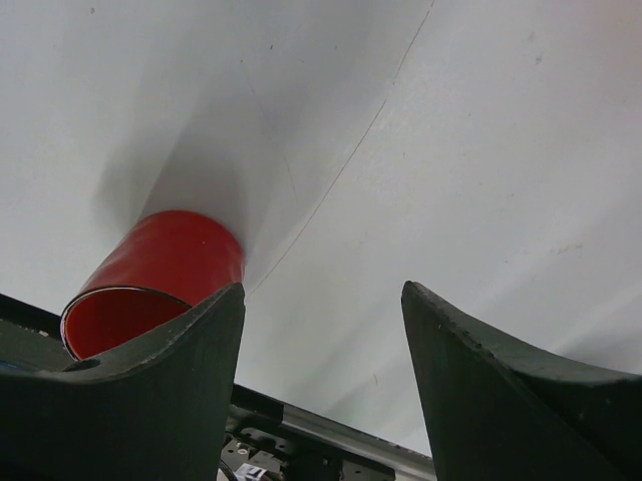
Of point (515, 259) and the red mug near (162, 260), which lies nearer to the camera?
=> the red mug near (162, 260)
quick q: point (417, 466) under 860mm from the cam? Reply YES or NO.
=> YES.
depth from camera for point (162, 415)
Roughly is fine.
=> Roughly 75mm from the viewpoint.
What's the camera depth reading for point (335, 457)? Roughly is fine.
=> 434mm from the camera.
